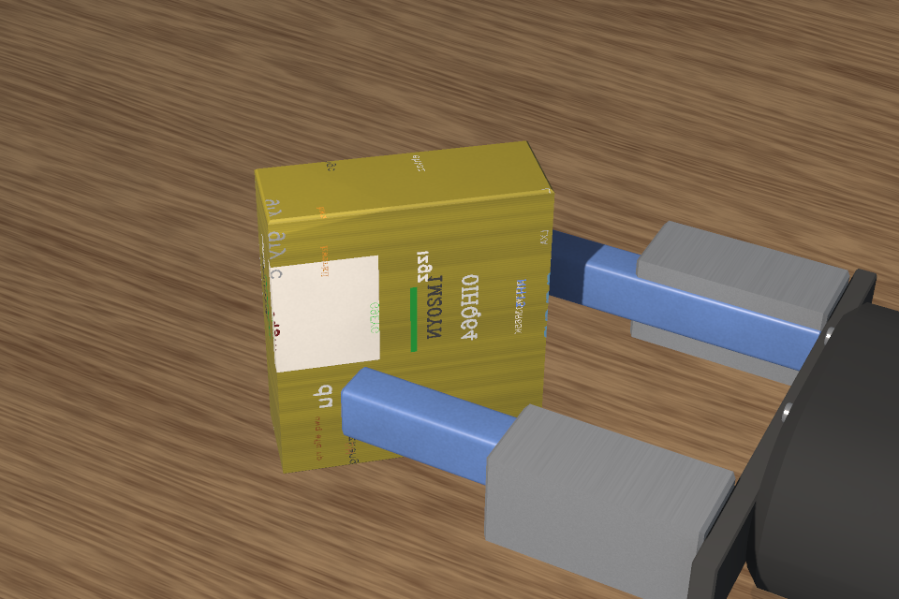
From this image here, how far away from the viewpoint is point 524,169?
431 mm

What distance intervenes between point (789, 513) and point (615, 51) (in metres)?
1.799

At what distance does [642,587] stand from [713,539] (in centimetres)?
2.4

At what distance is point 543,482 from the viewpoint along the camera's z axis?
1.238 feet

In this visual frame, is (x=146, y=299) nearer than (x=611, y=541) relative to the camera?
No

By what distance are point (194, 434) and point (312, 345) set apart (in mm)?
1375

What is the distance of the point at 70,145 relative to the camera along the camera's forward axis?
80.45 inches

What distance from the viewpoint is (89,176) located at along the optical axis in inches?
79.20

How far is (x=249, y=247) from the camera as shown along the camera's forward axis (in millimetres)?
1939

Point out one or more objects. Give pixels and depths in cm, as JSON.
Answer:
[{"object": "box", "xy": [402, 285], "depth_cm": 43.0}]

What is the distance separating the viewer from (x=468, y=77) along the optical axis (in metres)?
2.102

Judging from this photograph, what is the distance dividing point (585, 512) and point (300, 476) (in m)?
1.391

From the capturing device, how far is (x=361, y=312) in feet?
1.417

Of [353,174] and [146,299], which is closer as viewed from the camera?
[353,174]

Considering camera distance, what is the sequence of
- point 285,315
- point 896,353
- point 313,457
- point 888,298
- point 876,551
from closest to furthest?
point 876,551 → point 896,353 → point 285,315 → point 313,457 → point 888,298

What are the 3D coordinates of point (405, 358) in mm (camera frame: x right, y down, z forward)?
(-12, 16, 444)

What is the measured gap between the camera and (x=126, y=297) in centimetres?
189.8

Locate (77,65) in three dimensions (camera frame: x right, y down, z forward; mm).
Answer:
(-484, -305, 2129)
